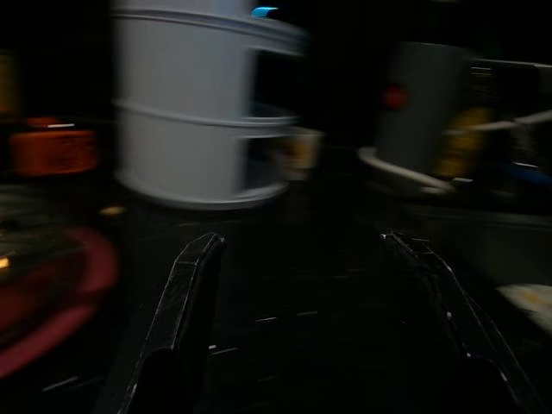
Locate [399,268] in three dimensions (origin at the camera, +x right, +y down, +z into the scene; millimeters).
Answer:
(32, 18, 95)

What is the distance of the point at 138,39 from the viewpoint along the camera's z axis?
38.4 centimetres

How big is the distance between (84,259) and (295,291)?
6.96 inches

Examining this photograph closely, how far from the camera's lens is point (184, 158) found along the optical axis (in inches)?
16.32

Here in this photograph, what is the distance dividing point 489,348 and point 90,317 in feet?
0.833

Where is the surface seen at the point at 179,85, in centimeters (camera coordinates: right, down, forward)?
(-11.1, -13.0, 38.6)

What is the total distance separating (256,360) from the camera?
0.755ft

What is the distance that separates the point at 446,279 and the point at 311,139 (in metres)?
0.512

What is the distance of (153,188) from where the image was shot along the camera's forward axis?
17.15 inches

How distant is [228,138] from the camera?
41.3cm

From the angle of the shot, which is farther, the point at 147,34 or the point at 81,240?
the point at 147,34

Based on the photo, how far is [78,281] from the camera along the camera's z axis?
258 mm

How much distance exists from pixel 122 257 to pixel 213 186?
0.479 feet

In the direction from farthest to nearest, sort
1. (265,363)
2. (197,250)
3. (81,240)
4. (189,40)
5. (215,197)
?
(215,197)
(189,40)
(81,240)
(265,363)
(197,250)

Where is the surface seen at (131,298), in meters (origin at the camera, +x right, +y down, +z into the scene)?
(-0.114, 0.073, 0.268)

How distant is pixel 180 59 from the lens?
0.377 m

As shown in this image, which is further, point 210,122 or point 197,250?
point 210,122

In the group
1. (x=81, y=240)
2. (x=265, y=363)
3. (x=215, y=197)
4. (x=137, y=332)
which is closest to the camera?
(x=137, y=332)

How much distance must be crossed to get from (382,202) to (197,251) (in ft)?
1.661

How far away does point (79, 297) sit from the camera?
0.243 metres

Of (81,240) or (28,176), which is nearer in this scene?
(81,240)

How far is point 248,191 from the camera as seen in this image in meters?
0.471

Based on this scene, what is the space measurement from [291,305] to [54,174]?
38.0 cm
